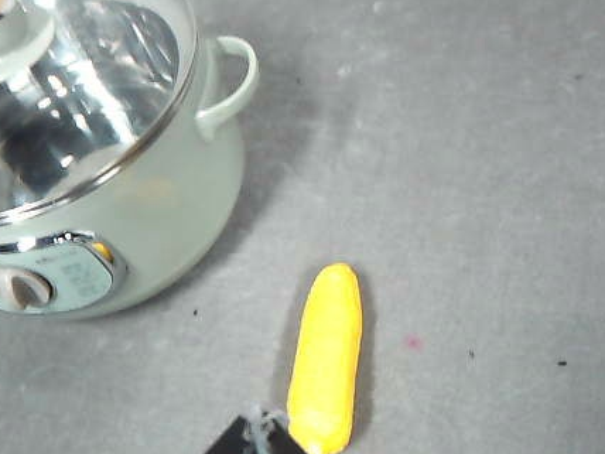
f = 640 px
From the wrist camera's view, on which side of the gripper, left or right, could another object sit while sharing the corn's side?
right

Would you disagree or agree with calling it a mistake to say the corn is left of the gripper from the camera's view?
agree

